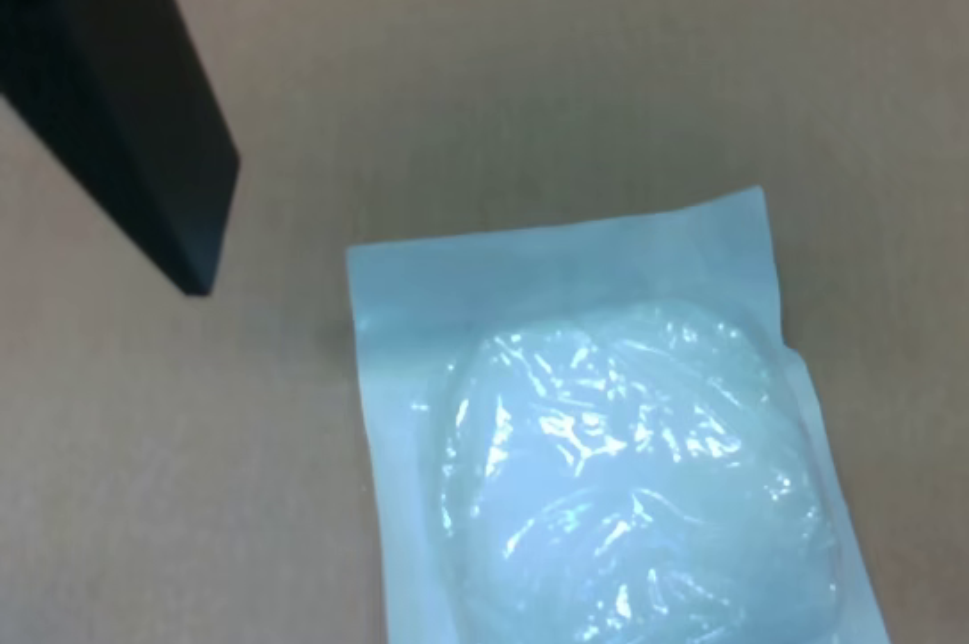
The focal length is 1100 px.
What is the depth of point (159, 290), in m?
0.183
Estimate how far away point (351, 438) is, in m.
0.173
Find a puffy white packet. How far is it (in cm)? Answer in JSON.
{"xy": [618, 536], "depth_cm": 14.0}
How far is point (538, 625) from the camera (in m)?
0.138
